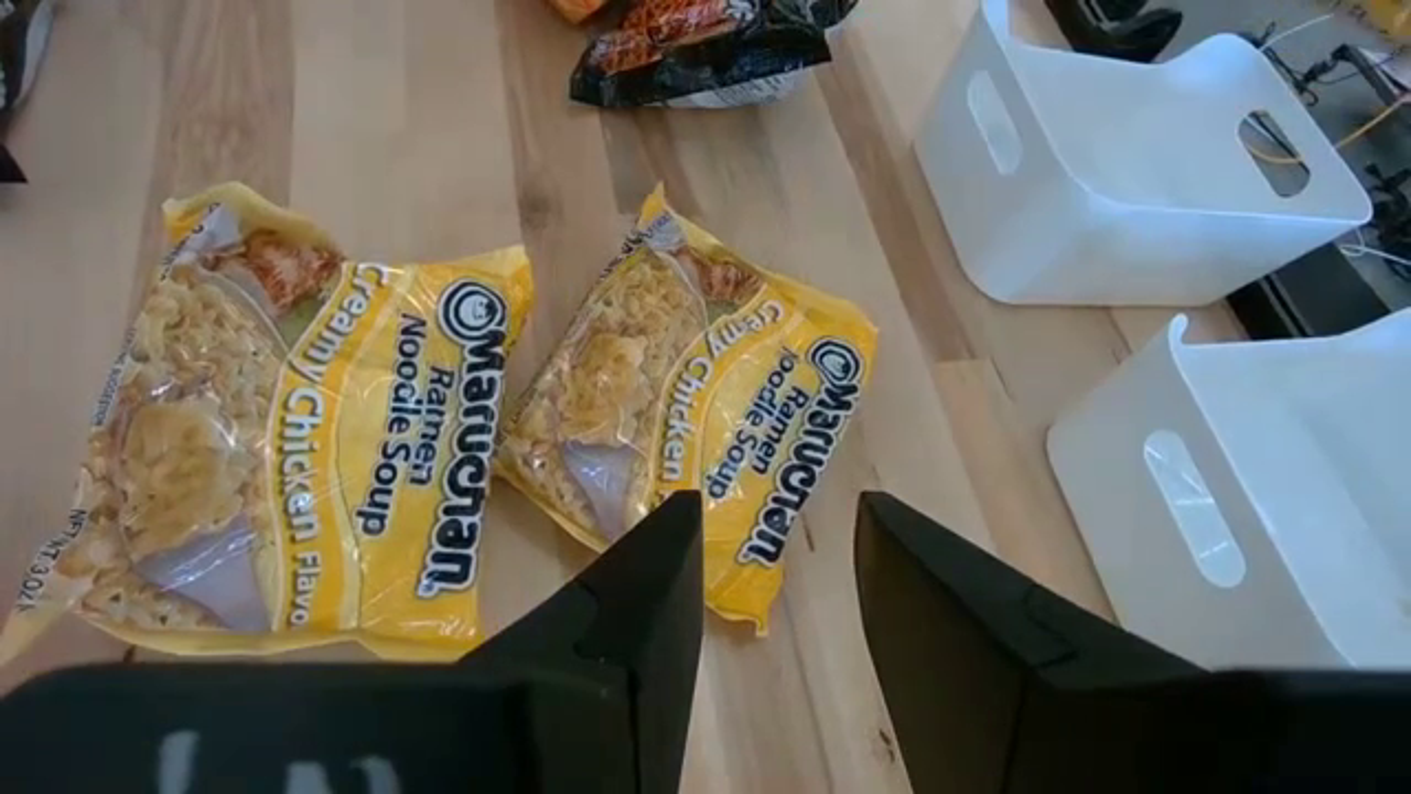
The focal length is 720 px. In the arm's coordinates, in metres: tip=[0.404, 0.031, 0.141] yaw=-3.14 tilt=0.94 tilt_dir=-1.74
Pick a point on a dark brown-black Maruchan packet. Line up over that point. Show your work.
Dark brown-black Maruchan packet: pixel (16, 51)
Going straight down, the gripper lands at: (643, 692)
Offset right in the image ≈ -0.246 m
Offset up in the image ≈ 0.198 m
Image right, in the arm's axes = (cos(yaw), sin(yaw)) = (cos(-3.14), sin(-3.14)) = (-1.000, -0.002)
Image up, in the arm's axes = (-sin(yaw), cos(yaw)) = (0.002, -1.000)
Move = offset right * image right + offset up * image up = -0.246 * (-1.000, -0.002) + 0.198 * (0.002, -1.000) = (0.246, -0.198) m
New position = tip + move = (0.404, 0.031) + (0.246, -0.198) = (0.650, -0.167) m
Distance to move = sqrt(0.246^2 + (-0.198)^2) = 0.316 m
Already lined up (within 0.02 m)? 0.316 >= 0.02, so no
